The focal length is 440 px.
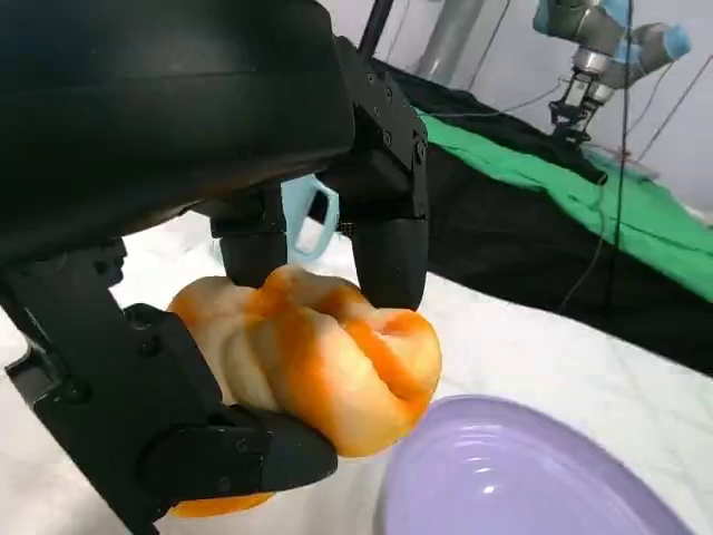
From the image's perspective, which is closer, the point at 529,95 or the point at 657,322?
the point at 657,322

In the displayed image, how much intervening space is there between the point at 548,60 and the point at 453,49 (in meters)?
0.47

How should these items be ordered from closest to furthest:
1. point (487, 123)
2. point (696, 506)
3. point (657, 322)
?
1. point (696, 506)
2. point (657, 322)
3. point (487, 123)

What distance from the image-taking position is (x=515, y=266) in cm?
69.1

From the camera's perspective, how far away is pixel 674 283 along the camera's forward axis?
0.65 m

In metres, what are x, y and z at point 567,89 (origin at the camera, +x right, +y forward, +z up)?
(0.464, 0.985, 0.408)

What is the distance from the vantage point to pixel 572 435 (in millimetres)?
292

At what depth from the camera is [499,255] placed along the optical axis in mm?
689

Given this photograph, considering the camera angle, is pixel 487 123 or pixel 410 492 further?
pixel 487 123

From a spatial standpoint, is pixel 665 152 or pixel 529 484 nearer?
pixel 529 484

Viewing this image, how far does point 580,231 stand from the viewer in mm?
659

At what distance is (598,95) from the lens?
1.04m

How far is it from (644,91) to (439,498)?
193.5 centimetres

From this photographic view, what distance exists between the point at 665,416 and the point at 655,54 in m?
1.00

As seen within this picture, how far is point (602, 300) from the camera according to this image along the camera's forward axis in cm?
69.3

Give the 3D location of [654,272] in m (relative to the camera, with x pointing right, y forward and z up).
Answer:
(0.441, 0.657, -0.005)

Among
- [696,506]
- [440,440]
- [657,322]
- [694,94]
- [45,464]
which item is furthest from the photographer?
[694,94]

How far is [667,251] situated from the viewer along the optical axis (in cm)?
65.1

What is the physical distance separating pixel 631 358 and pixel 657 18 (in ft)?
5.35

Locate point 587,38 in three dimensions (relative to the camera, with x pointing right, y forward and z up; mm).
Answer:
(479, 922, 492)

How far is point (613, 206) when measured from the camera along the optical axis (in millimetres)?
744

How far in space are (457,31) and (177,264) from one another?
141.4 cm

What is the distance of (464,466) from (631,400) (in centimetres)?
25.5
